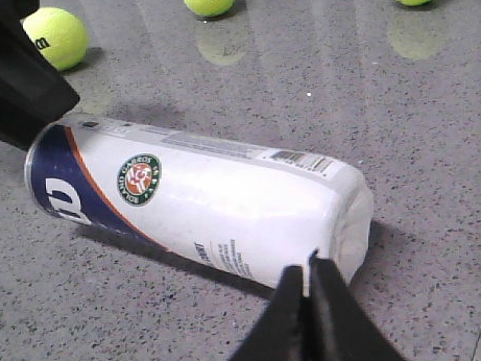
Exceeds 3 centimetres in width: the can?
Yes.
Tell me the distance between the camera and the can. Use centimetres. A rough figure will do. Write numbers in words.
Twenty-five centimetres.
What's the end-to-end length of the can in centimetres? A rough figure will do. Write numbers in words.
Twenty-one centimetres.
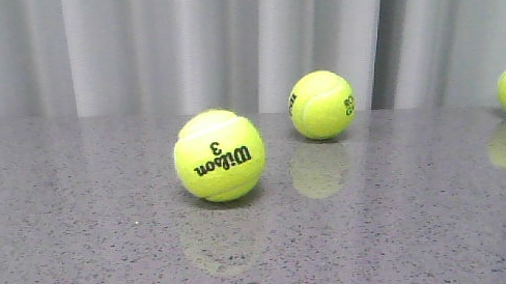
Exceeds 12 centimetres in width: the Wilson tennis ball seen at 321,103?
No.
Tell me the distance between the camera and the Wilson tennis ball seen at 321,103. Use centimetres. A rough figure will do. Write numbers in words.
Fifty centimetres.
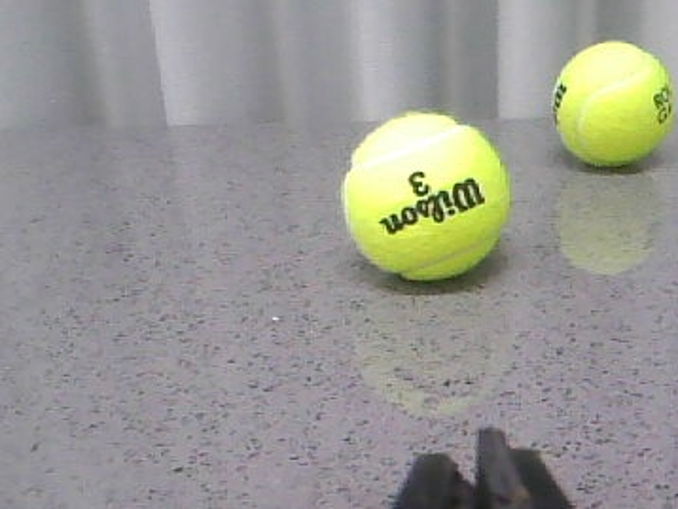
Tell me the distance between the camera and the Wilson tennis ball seen at 614,87. Use centimetres. A rough figure will do. Write numbers in words.
Fifty centimetres.
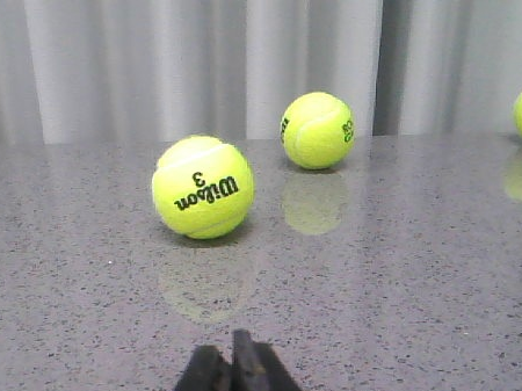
Tell me the distance between the camera and the Wilson tennis ball seen at 317,127. Use centimetres. A rough figure will do. Write numbers in words.
Fifty centimetres.
